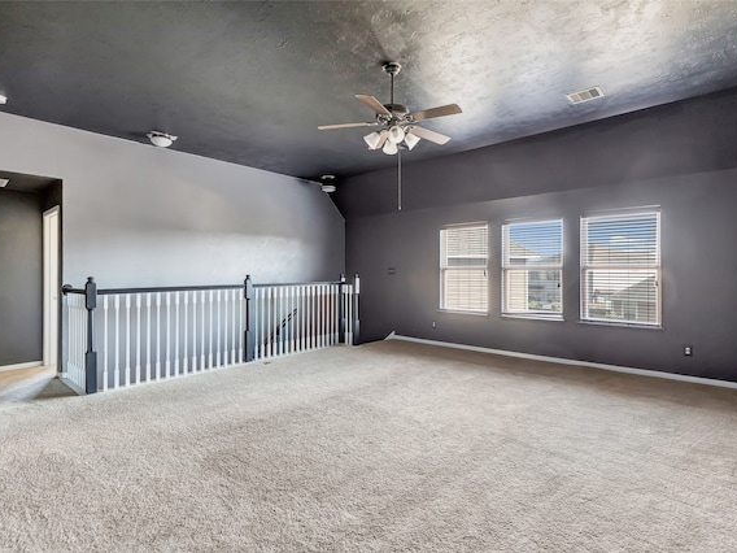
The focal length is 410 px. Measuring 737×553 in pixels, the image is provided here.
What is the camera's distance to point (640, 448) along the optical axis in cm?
300

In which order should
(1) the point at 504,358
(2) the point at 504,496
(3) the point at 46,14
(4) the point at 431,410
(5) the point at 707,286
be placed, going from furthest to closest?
(1) the point at 504,358 → (5) the point at 707,286 → (4) the point at 431,410 → (3) the point at 46,14 → (2) the point at 504,496

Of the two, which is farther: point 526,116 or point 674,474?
point 526,116

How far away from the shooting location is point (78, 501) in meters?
2.40

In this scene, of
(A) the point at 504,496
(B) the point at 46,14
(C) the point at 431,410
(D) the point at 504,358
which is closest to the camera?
(A) the point at 504,496

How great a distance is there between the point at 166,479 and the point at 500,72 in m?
4.08

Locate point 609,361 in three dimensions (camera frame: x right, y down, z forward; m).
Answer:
(3.22, 1.13, 5.42)

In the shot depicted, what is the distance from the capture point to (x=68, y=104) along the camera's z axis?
4.41 metres

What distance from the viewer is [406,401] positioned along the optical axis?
163 inches

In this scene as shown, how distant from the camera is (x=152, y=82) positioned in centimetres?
389

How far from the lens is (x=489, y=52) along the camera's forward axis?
333 centimetres

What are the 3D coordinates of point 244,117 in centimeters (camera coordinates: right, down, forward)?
(-141, -182, 477)

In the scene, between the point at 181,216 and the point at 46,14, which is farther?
the point at 181,216

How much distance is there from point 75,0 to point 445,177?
497 cm

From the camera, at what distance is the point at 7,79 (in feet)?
12.6

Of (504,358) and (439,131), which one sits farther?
(504,358)

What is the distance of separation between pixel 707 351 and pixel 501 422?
3.04 meters

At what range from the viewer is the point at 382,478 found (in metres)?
2.62

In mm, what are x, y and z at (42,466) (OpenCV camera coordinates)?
(-2184, 1274, 2833)

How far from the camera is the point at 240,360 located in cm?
601

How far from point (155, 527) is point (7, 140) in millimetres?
4807

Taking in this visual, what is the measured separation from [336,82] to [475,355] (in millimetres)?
4402

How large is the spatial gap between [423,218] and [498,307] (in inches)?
82.9
